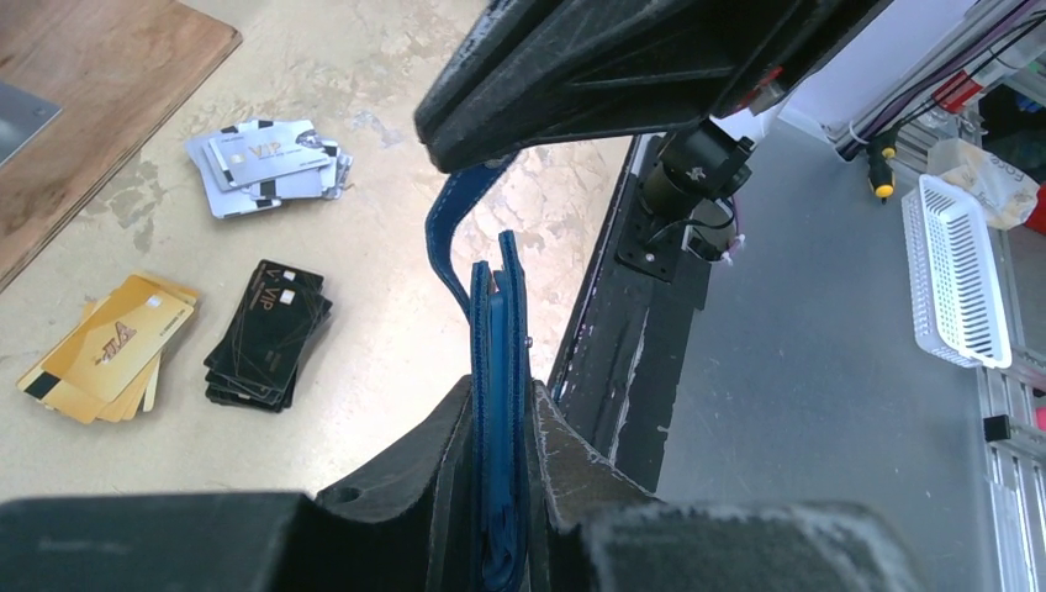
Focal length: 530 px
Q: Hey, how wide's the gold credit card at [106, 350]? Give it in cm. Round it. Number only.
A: 6
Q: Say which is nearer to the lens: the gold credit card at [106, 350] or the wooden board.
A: gold credit card
